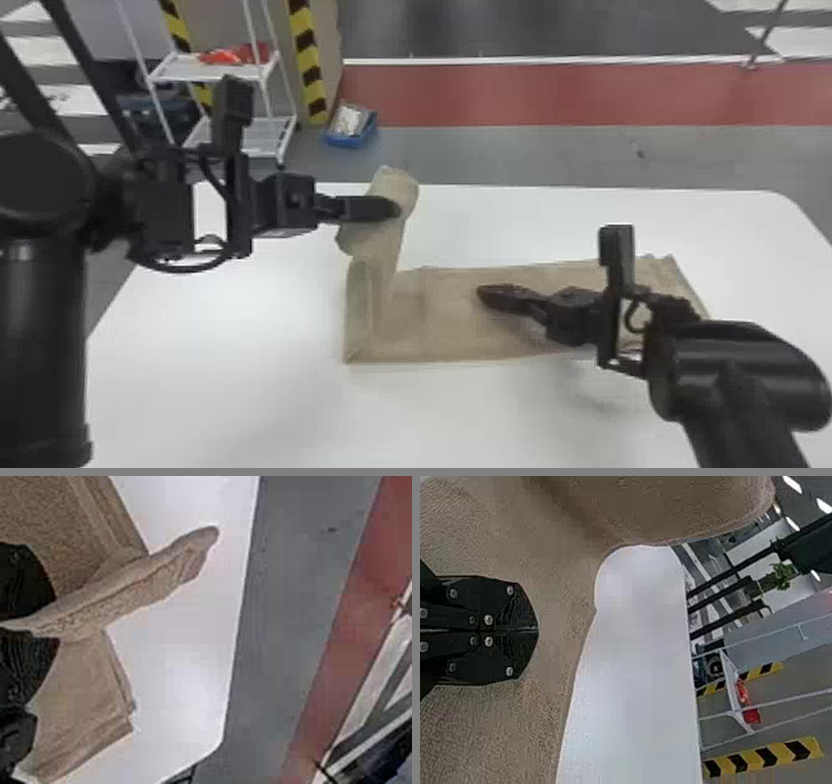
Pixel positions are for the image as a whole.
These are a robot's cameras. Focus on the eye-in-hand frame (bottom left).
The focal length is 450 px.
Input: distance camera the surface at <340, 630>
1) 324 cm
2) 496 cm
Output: 1
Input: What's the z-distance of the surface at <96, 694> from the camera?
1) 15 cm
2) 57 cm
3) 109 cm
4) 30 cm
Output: 2
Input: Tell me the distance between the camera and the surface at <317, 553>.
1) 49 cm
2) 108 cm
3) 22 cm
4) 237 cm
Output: 4
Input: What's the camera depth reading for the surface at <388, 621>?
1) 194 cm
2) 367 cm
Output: 2
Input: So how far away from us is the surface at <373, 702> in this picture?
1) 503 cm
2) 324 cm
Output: 1
